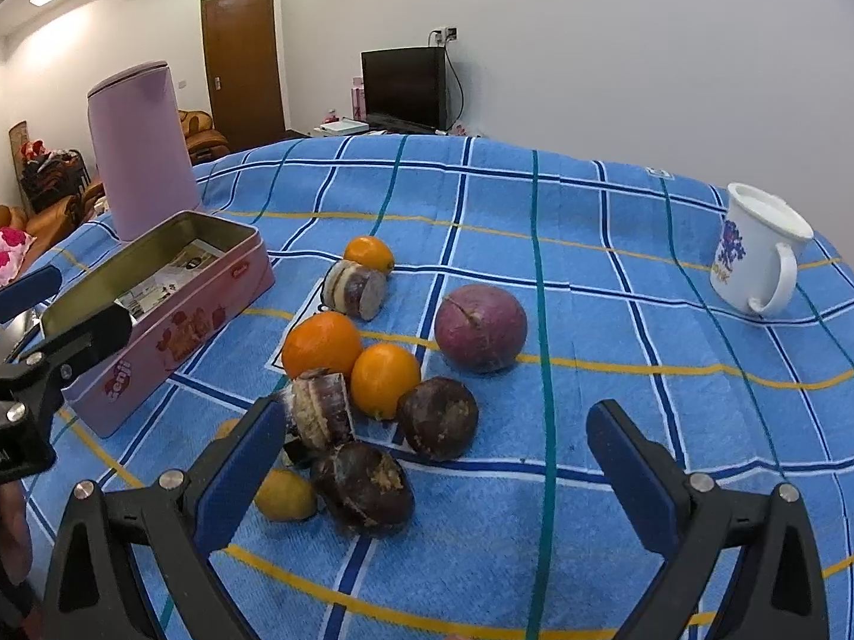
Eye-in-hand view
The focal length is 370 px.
Reading the photo row by row from the top, which of the round purple fruit at (481, 328) or the small yellow fruit at (285, 494) would you reach first? Answer in JSON. -> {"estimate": "the round purple fruit"}
To move the view from the round purple fruit at (481, 328) over to the small yellow fruit at (285, 494), should the frame pan right or left? Answer in JSON. -> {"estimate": "left"}
If this photo were mirrored left to right, would the small yellow fruit at (285, 494) end up on the right half? Answer in JSON. -> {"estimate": "yes"}
